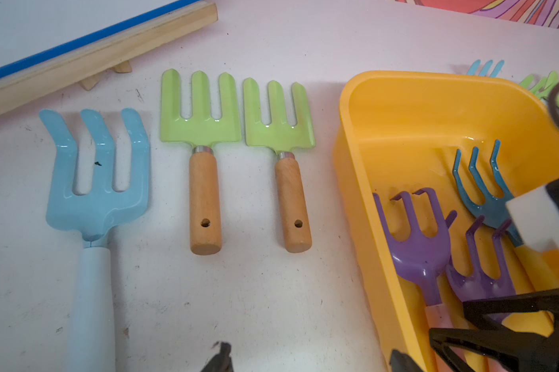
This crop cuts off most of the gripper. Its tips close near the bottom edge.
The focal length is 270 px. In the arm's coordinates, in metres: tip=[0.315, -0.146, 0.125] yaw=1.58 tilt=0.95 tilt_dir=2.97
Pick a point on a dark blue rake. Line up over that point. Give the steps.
Dark blue rake: at (494, 213)
Where the gripper would land: (270, 364)
Gap right in the image ≈ 0.234 m
Gap up in the image ≈ 0.137 m
Image right, in the arm's axes = (cos(yaw), sin(yaw)) = (cos(1.58), sin(1.58)) = (-0.009, 1.000)
Image up, in the arm's axes = (-sin(yaw), cos(yaw)) = (-1.000, -0.009)
Move = gap right × image right + gap up × image up = 0.234 × (-0.009, 1.000) + 0.137 × (-1.000, -0.009) = (-0.139, 0.233) m
Target = tip + move = (0.315, -0.146) + (-0.139, 0.233) = (0.176, 0.087) m
Length of the move = √((-0.139)² + 0.233²) = 0.271 m
Lined up already (within 0.02 m)? 0.271 ≥ 0.02, so no
